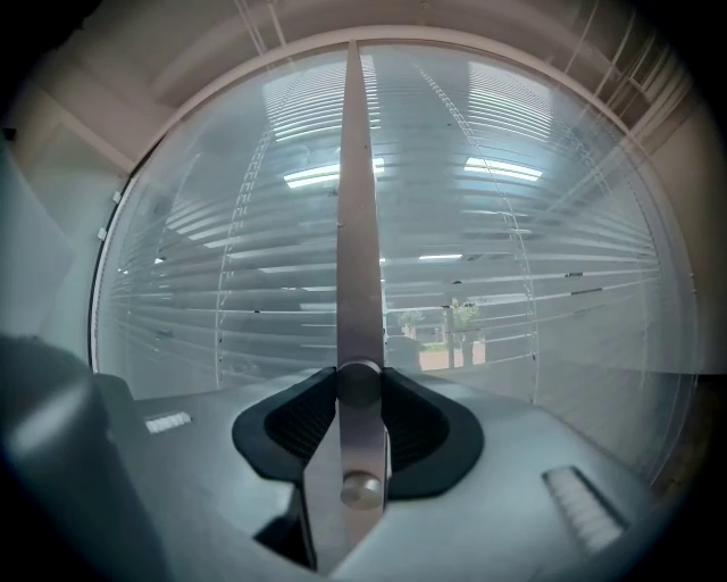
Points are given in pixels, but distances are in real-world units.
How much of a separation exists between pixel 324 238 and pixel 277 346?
12.9 centimetres

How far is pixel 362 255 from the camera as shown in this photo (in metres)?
0.118

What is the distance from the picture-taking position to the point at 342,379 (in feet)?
0.329

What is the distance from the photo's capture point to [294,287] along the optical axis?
0.584 feet

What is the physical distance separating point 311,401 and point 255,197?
0.266 meters

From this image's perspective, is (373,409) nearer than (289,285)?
Yes

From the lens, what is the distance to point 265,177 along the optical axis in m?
0.218

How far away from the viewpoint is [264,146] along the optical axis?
0.239 m

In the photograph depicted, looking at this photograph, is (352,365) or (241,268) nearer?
(352,365)

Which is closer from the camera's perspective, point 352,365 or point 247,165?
point 352,365

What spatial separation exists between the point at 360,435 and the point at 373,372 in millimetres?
53

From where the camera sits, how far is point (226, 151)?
0.252 m

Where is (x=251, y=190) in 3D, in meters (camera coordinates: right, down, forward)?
(-0.167, -0.146, 0.215)

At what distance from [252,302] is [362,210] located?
157mm

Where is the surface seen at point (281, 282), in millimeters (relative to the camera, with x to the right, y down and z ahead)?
(-89, -4, 180)

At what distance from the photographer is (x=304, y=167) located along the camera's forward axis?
0.216 metres

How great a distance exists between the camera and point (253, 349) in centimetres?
16.6

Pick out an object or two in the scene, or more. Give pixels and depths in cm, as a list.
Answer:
- narrow vertical metal strip [353,204]: 12.3 cm
- round metal knob [360,382]: 10.0 cm
